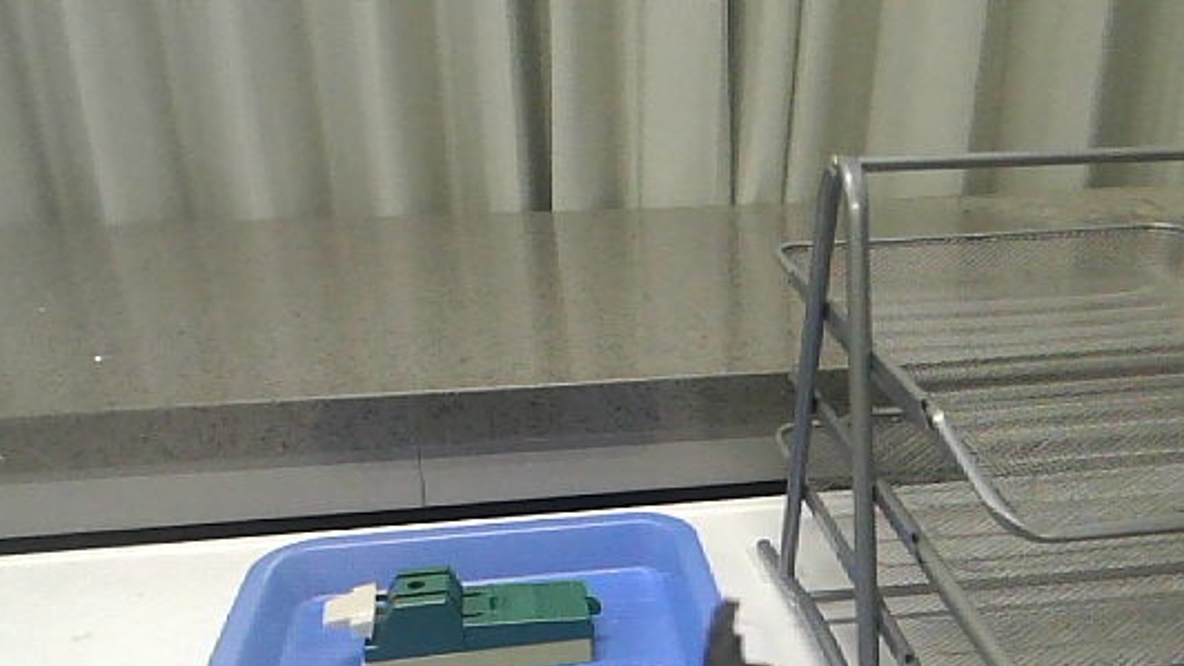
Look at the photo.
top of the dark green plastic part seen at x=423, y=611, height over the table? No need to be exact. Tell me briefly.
Its top is 2 in up.

